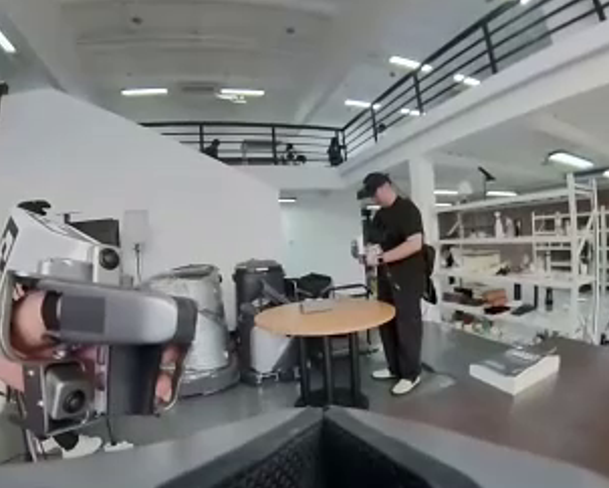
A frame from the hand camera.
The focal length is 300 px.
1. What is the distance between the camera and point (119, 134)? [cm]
337.6 centimetres
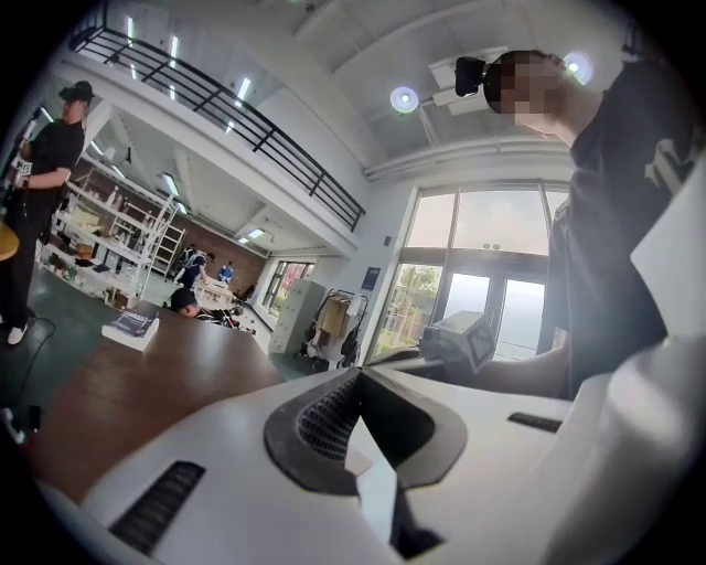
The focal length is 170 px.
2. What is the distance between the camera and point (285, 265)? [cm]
623.8 centimetres
